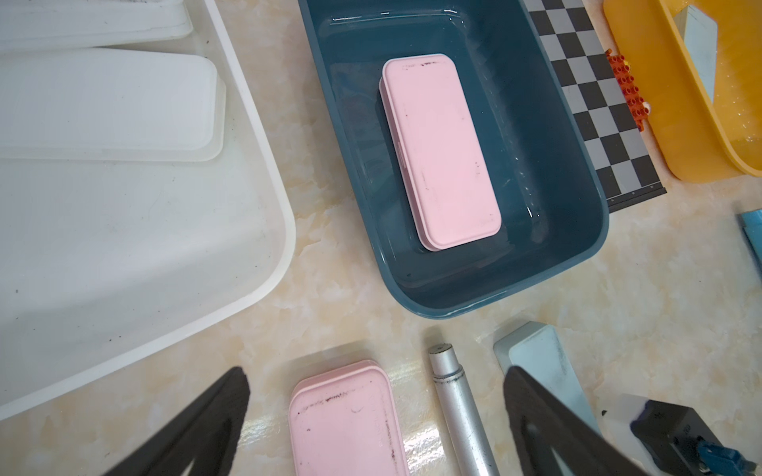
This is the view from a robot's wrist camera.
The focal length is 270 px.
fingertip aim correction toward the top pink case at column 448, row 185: 7.2 cm to the right, 0.5 cm up
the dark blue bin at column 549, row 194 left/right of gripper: Right
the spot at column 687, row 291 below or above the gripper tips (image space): Above
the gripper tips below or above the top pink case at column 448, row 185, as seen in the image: Below
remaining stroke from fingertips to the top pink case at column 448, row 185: 19.8 cm
